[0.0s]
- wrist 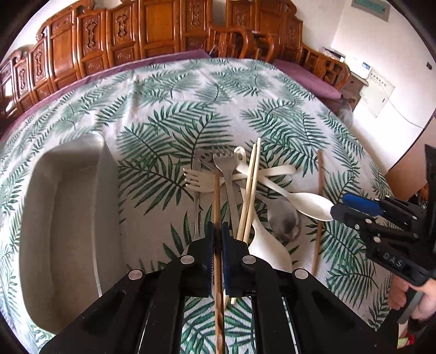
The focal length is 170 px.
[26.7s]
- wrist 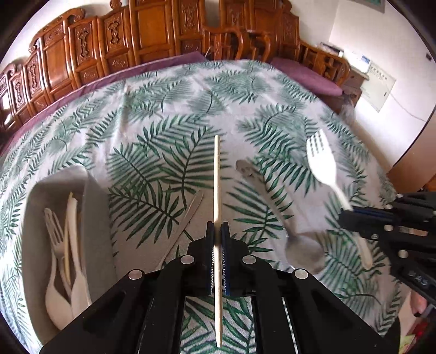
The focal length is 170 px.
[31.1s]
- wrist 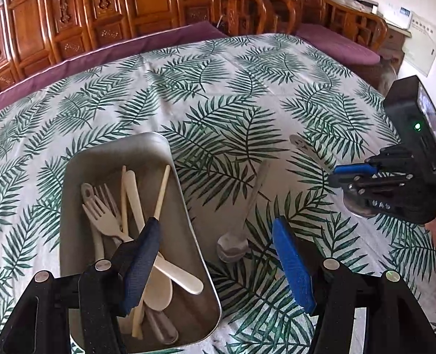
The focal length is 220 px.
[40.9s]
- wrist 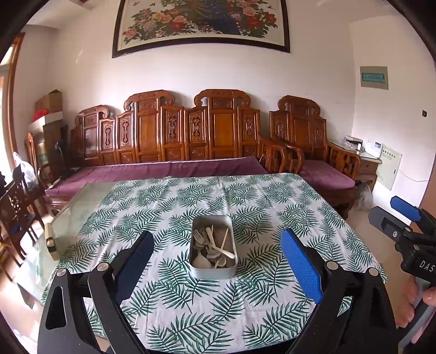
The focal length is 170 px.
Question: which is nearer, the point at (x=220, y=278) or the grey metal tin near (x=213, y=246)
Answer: the point at (x=220, y=278)

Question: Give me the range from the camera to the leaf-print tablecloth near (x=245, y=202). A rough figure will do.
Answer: 70 centimetres

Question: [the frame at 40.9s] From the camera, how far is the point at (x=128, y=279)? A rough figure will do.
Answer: 7 centimetres

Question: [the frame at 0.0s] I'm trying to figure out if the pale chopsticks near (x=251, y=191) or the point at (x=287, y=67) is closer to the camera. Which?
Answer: the pale chopsticks near (x=251, y=191)

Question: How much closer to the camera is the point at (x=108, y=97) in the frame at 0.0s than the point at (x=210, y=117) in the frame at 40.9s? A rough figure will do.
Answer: 113 centimetres

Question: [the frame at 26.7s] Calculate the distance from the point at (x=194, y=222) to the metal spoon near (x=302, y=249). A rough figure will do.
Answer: 12 centimetres

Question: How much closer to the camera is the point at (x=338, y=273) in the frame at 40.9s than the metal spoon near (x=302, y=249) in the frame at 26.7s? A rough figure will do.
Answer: 9 centimetres

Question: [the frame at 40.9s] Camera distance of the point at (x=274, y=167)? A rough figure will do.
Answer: 116 centimetres

